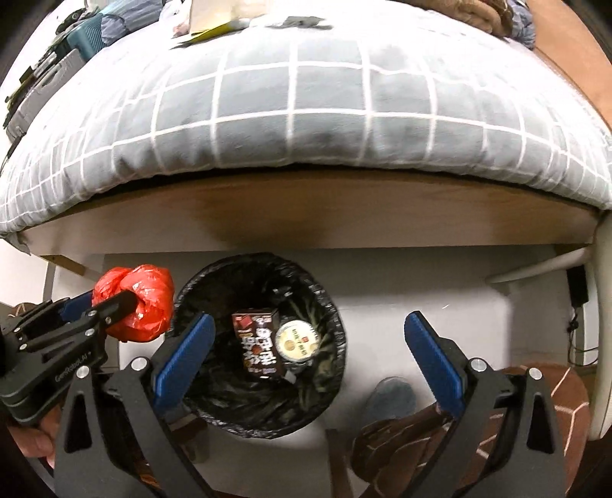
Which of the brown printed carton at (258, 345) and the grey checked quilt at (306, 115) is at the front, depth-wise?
Closer: the grey checked quilt

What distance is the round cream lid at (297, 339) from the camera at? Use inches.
Approximately 17.7 in.

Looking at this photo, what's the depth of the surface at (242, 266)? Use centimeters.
35.8 cm.

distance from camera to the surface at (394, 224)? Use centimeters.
It's about 27.7 cm away.

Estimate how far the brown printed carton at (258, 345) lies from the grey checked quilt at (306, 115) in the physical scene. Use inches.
Just about 18.0 in.

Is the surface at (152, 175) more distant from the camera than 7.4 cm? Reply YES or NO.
YES

